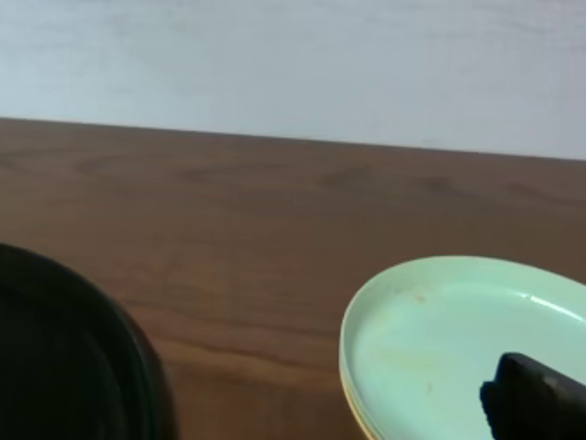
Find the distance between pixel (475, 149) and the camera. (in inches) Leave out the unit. 24.3
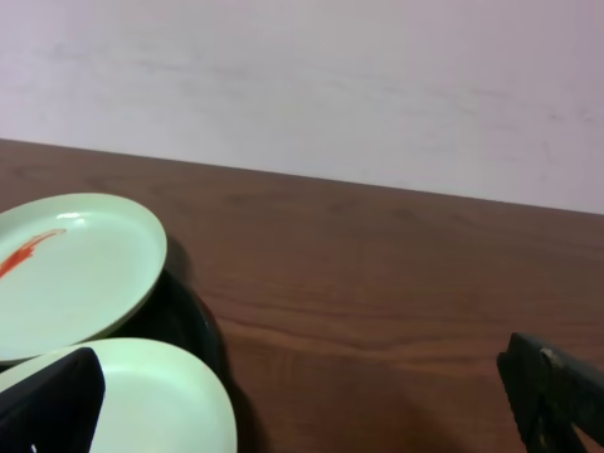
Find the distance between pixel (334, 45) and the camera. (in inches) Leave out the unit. 20.7
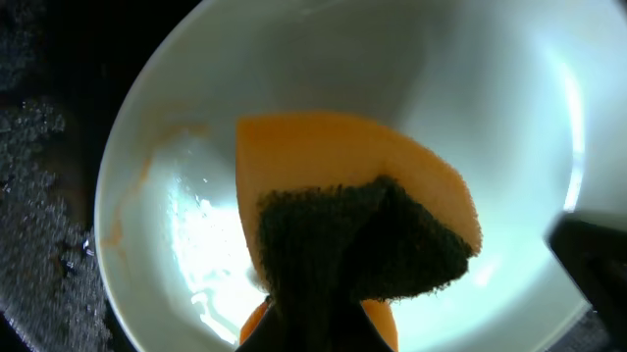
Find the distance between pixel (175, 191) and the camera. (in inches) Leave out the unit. 4.1
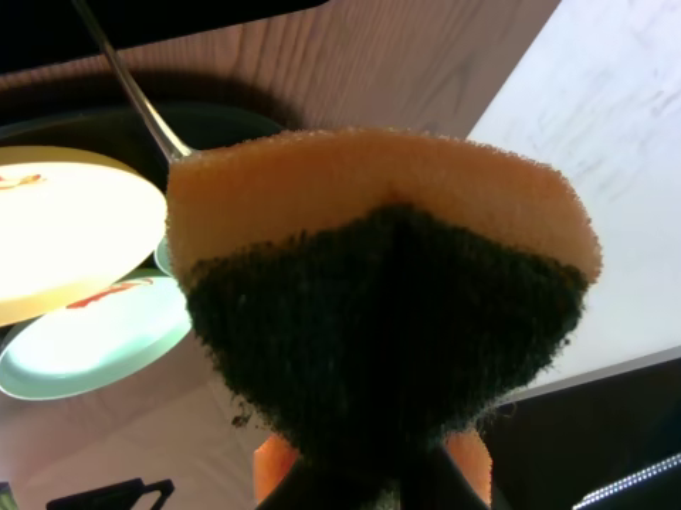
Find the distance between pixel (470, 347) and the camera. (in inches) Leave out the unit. 2.3
